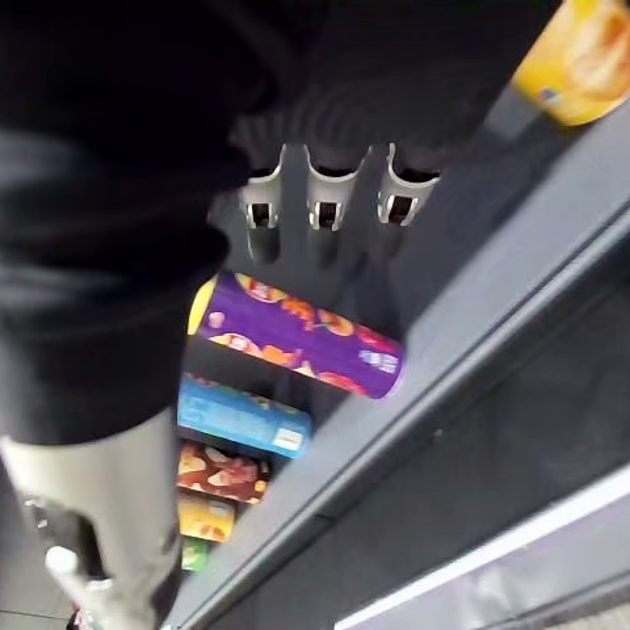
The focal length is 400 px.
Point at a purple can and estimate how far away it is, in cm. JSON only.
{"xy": [302, 335], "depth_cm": 33.7}
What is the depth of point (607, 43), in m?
0.221
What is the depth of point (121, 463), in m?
0.073
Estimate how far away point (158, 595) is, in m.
0.097
